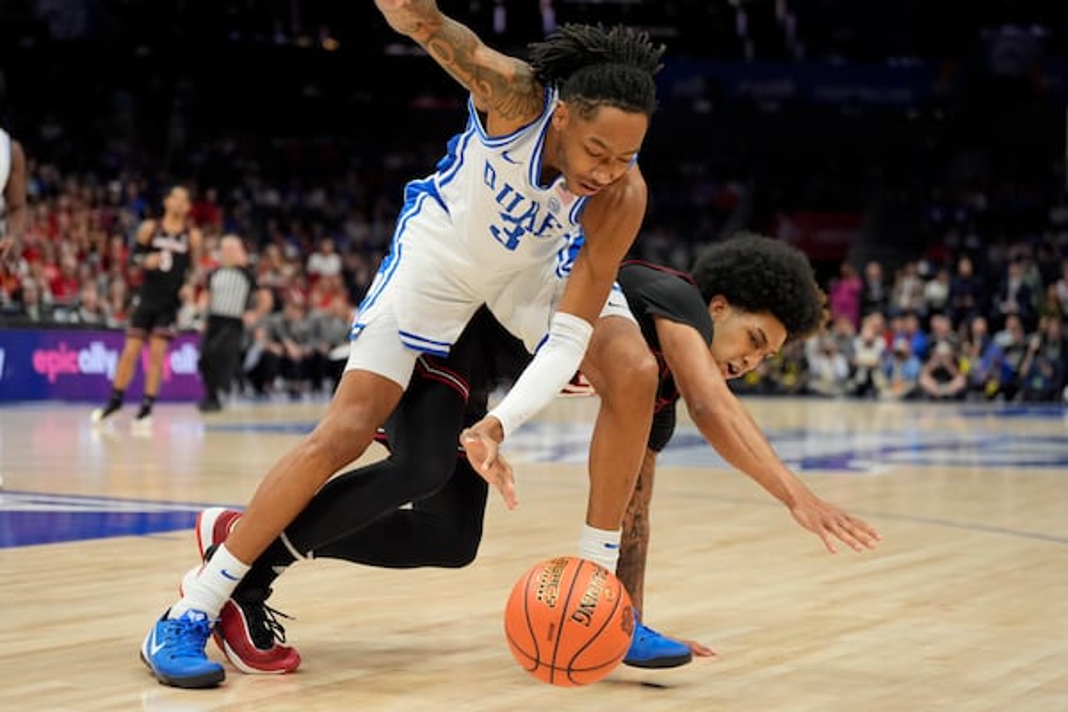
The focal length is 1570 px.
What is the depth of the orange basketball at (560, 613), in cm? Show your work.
Endpoints: (502, 621), (635, 621)
Real size ≈ 29.5 cm
Size in the image = 635 - 502 = 133 px
Distance = focal length · real size / size in the image = 1570 · 29.5 / 133 = 348.2 cm
